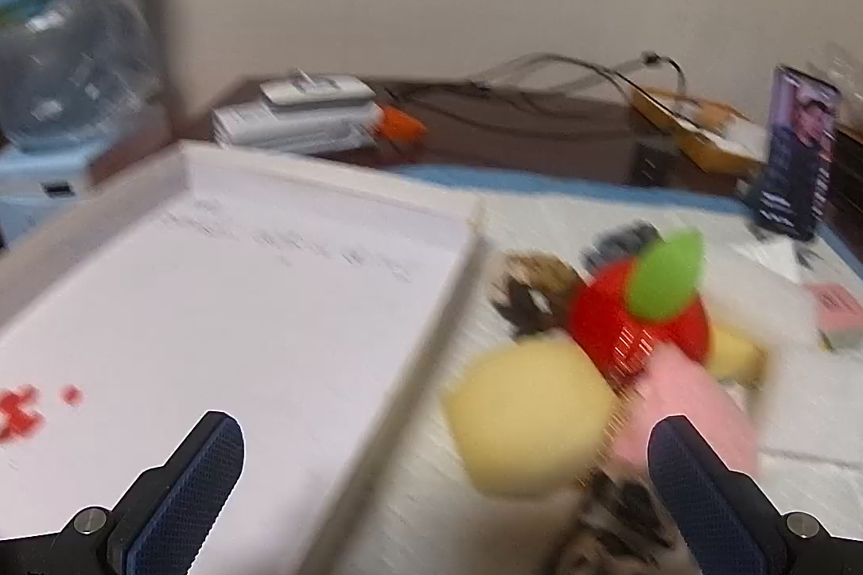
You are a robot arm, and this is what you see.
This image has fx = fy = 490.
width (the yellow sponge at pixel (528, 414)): 6.0 cm.
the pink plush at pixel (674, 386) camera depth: 16.3 cm.
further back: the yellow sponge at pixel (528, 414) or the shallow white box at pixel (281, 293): The shallow white box.
